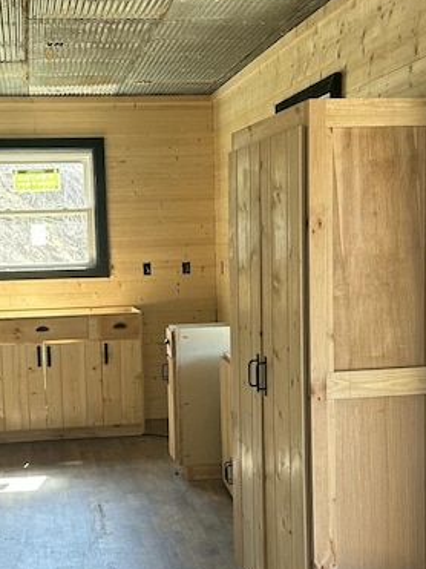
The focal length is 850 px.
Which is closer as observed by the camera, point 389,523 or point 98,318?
point 389,523

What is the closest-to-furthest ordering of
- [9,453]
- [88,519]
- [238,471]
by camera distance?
[238,471], [88,519], [9,453]

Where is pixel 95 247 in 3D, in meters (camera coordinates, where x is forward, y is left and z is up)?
(6.73, 0.94, 0.29)

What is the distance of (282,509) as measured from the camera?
10.2 ft

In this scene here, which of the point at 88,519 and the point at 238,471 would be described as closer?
the point at 238,471

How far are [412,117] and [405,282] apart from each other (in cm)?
54

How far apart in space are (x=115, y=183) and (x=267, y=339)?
12.4 feet

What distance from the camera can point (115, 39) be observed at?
15.8 ft

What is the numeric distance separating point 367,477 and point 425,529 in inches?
11.2

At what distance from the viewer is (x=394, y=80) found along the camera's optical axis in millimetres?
3546

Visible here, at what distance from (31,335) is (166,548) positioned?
2.54 m

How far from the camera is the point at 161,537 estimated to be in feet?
13.6

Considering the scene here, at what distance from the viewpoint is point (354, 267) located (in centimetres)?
288

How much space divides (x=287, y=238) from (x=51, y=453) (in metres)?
3.48

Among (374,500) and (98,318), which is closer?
(374,500)

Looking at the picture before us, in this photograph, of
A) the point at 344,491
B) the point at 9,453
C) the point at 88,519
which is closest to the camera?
the point at 344,491

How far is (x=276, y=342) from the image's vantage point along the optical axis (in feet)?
10.2

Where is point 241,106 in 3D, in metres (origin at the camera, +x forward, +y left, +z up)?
(6.01, -0.19, 1.23)

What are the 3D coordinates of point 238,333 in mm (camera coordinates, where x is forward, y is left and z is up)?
(3610, -103, -211)

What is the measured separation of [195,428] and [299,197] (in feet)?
8.64

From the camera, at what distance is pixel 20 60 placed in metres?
5.23

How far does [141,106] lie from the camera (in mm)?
6739

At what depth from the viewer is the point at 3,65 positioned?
5333 mm
